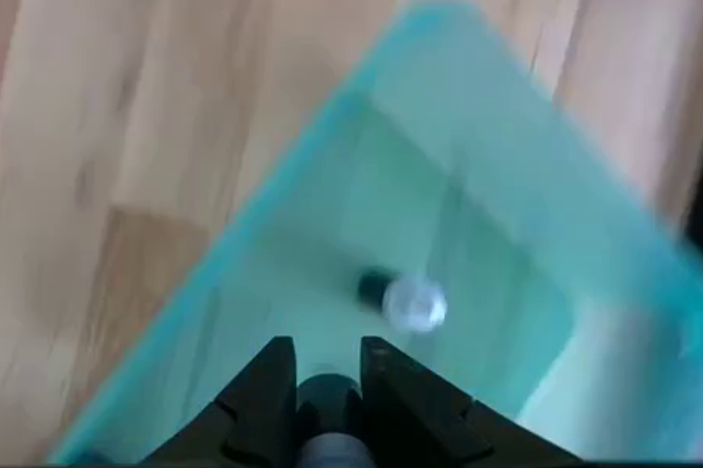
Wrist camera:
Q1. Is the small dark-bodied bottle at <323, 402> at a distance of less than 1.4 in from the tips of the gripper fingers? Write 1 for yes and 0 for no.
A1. 1

